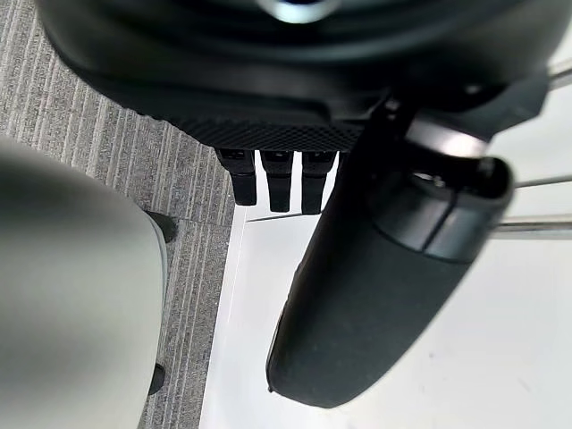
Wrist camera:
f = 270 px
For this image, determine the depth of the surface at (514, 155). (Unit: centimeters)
14.5 cm

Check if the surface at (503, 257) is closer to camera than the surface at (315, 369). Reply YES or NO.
NO

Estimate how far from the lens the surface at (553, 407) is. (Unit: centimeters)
11.2 cm

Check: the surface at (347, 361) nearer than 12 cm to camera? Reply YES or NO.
YES

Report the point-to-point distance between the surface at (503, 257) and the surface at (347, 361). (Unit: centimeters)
12.5 cm

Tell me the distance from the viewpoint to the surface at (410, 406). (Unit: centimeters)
17.0 cm

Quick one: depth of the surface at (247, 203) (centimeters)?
17.0 cm

